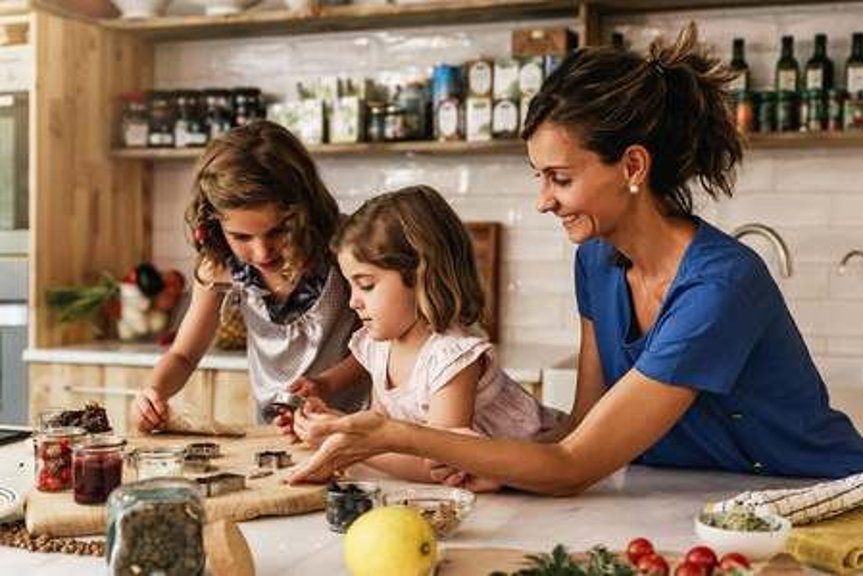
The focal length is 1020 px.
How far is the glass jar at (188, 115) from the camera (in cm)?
424.6
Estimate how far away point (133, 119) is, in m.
4.31
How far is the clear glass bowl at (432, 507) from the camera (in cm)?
149.8
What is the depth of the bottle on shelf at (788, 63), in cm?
362.7
